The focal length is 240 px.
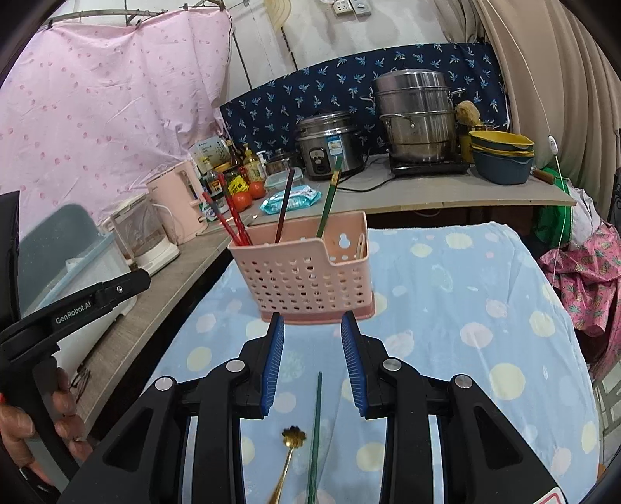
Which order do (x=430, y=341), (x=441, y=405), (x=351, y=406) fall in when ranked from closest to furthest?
(x=441, y=405) < (x=351, y=406) < (x=430, y=341)

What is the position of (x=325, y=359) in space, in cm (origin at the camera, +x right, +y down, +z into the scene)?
(1.8, 13.4, 30.4)

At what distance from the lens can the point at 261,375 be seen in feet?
0.248

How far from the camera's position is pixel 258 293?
36.5 centimetres

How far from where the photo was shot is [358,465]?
0.178m

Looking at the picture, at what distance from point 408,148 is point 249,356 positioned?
2.665 feet

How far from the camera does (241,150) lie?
4.040 feet

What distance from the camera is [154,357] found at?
0.402 meters

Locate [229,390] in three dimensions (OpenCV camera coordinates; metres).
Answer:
(-0.026, 0.041, 0.064)

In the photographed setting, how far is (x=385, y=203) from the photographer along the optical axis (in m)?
0.613

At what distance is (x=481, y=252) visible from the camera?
15.31 inches

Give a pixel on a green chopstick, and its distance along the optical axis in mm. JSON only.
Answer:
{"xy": [316, 434], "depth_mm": 221}

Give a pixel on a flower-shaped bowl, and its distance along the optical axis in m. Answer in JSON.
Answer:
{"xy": [291, 445], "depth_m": 0.212}

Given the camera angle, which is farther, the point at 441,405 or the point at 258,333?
the point at 258,333

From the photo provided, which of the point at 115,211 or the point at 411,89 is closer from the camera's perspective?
the point at 115,211

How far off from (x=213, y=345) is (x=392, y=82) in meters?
0.848

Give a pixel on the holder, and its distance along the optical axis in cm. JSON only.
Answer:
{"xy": [306, 275], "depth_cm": 31.5}

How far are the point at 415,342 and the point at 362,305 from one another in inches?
3.74

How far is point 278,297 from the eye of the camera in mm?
351

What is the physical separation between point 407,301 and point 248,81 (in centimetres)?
138.6
